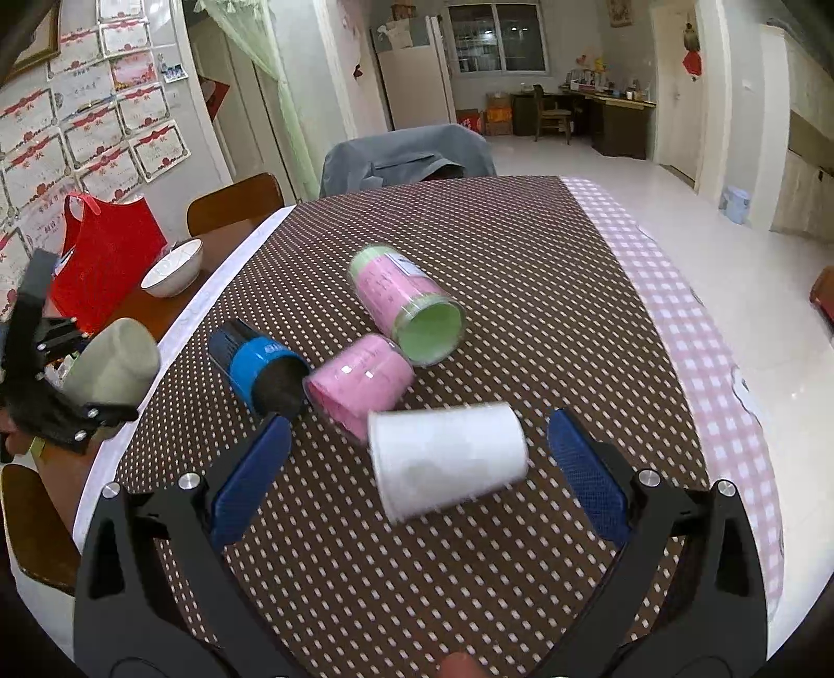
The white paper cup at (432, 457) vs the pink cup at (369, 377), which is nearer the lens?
The white paper cup
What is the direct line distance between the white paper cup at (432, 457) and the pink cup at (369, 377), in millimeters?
Approximately 79 mm
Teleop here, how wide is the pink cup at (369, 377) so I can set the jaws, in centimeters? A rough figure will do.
Approximately 6 cm
